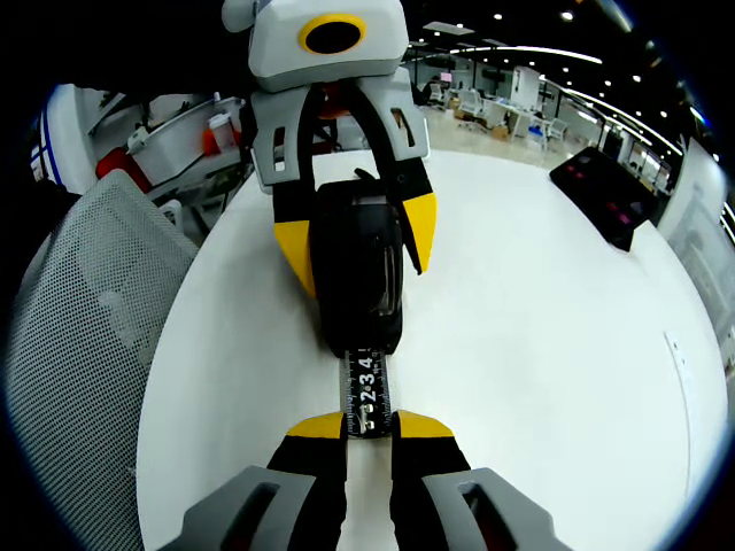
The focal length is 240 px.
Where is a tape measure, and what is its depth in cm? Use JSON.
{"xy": [363, 366], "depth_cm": 13.6}
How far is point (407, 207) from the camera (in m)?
0.132
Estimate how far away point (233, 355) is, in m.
0.149
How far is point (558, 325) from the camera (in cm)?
15.7
